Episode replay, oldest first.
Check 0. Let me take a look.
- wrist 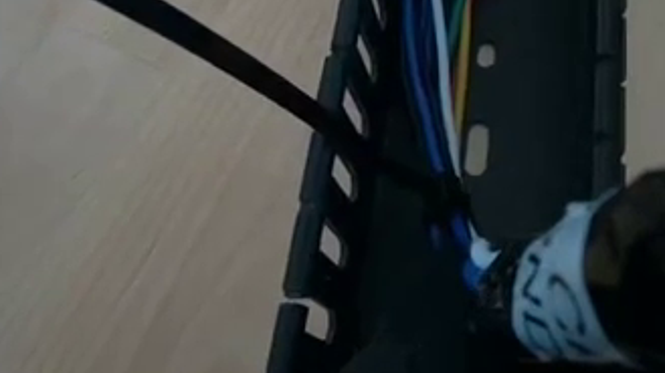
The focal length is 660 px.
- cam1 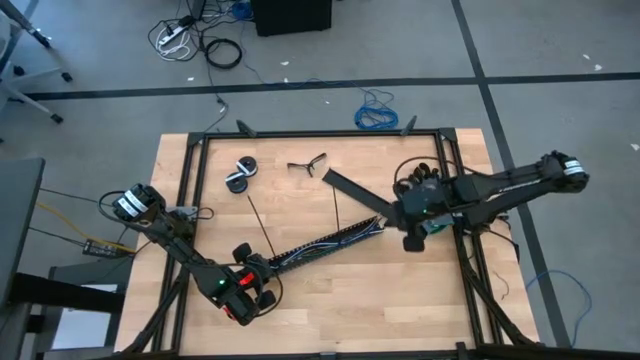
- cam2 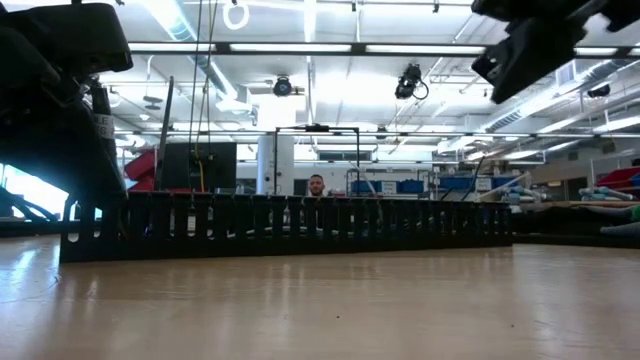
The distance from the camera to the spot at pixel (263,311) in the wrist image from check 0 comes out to 148 mm.
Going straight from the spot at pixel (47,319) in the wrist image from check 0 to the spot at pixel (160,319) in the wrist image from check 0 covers 28 mm.
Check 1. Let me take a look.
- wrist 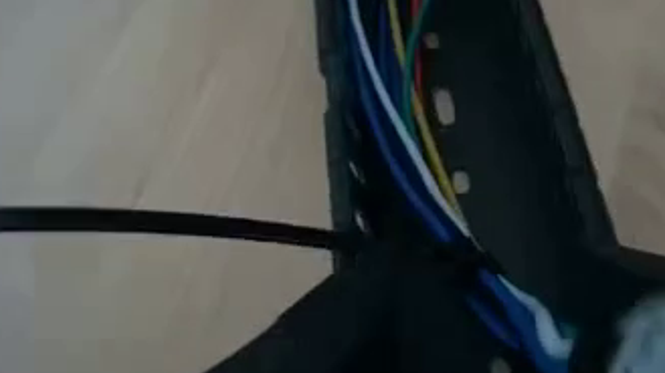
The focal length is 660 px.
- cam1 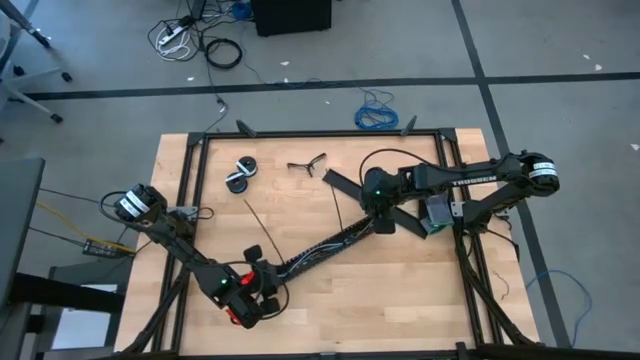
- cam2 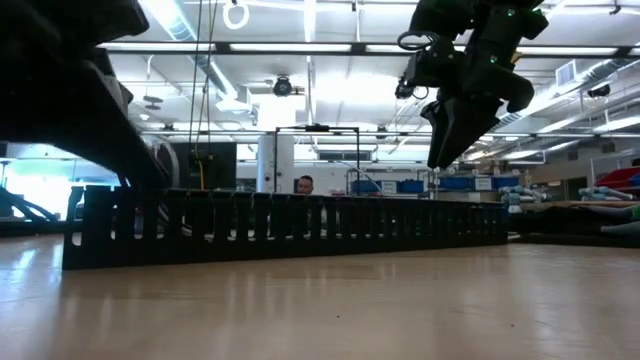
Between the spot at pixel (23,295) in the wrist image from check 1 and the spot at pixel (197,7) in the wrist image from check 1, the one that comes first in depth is the spot at pixel (23,295) in the wrist image from check 1.
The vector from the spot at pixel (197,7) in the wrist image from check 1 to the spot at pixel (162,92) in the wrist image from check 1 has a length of 36 mm.
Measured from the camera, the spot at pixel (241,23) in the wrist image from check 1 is 224 mm away.
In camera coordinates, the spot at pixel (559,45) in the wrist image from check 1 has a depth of 181 mm.
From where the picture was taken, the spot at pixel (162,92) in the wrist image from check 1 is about 220 mm away.
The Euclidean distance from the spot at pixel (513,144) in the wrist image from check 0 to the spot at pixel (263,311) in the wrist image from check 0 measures 67 mm.
